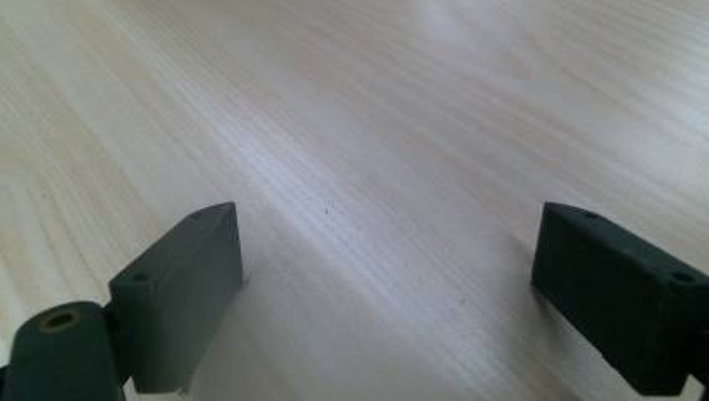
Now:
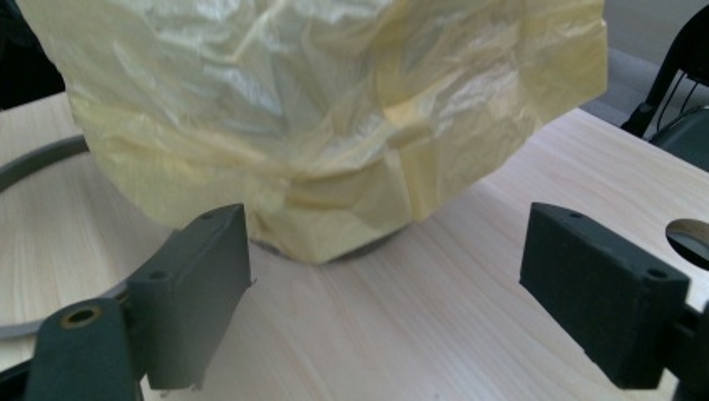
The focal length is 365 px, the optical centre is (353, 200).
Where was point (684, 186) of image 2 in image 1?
out of view
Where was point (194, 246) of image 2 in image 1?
on the gripper
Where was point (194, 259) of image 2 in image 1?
on the gripper
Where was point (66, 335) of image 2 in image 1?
on the gripper
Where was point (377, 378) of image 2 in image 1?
out of view
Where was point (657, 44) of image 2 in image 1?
out of view
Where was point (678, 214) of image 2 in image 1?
out of view
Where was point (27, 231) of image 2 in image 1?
out of view
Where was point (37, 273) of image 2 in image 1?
out of view
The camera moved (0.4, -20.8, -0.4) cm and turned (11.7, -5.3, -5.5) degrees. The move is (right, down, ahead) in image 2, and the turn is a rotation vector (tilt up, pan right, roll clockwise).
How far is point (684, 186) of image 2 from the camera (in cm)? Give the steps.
In image 1: out of view, so can't triangulate
Depth ≈ 31.0 cm
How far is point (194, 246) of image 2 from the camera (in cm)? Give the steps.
In image 1: it moves with the camera, so can't triangulate
Depth ≈ 7.7 cm
